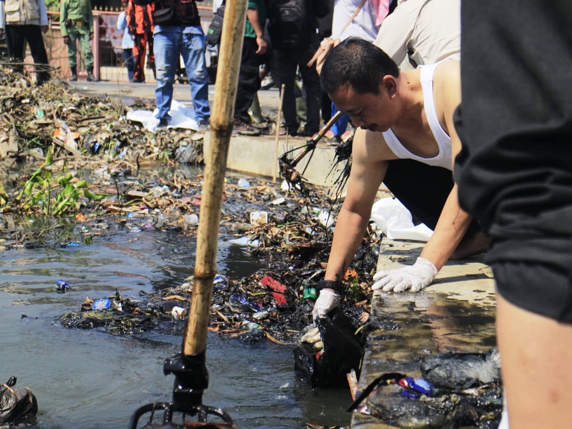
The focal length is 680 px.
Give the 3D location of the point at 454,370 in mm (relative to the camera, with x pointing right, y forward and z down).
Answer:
(556, 2236, 517)

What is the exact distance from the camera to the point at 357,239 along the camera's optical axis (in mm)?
3518

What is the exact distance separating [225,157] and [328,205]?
4.63 m

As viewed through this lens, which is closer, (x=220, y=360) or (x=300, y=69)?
(x=220, y=360)

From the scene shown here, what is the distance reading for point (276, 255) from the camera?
5094 mm

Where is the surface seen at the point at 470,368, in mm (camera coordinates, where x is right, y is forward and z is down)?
(613, 2248, 513)

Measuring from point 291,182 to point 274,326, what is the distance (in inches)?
55.7

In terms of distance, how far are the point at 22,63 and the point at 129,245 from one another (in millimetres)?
5318

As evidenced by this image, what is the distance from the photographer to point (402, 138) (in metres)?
3.37

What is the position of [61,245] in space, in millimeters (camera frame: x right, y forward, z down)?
(-1728, 5199, 239)

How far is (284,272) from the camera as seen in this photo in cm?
435

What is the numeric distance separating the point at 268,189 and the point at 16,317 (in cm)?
362

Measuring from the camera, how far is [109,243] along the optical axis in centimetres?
536

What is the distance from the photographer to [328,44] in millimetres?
5465

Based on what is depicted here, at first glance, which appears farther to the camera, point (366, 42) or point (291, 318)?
point (291, 318)

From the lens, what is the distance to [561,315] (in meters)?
1.02

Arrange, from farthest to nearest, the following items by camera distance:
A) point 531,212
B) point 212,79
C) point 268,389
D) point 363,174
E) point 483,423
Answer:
1. point 212,79
2. point 363,174
3. point 268,389
4. point 483,423
5. point 531,212

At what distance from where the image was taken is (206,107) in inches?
332

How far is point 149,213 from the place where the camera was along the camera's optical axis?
20.5ft

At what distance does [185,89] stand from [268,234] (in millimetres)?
8797

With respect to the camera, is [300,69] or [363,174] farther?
[300,69]

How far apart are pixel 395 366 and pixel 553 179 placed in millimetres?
1542

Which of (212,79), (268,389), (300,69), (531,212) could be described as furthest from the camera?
(212,79)
